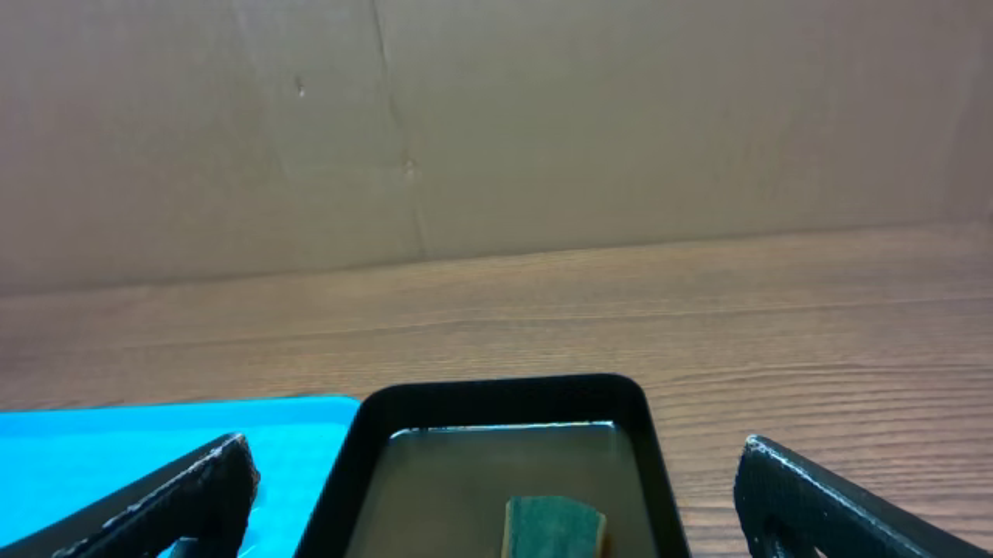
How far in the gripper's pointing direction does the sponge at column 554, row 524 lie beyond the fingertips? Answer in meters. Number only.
0.103
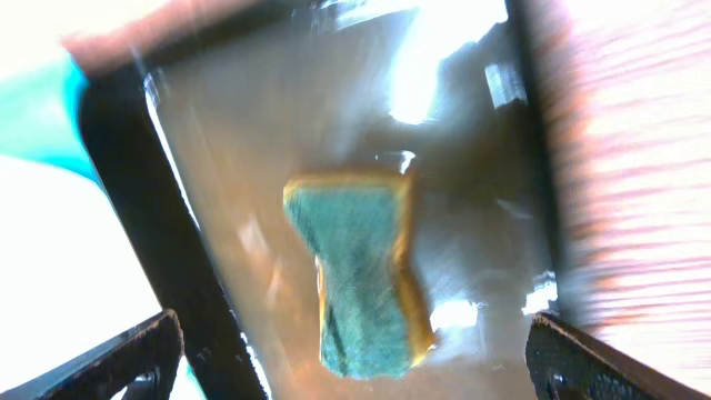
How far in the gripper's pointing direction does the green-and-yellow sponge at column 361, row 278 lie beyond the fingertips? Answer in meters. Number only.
0.056
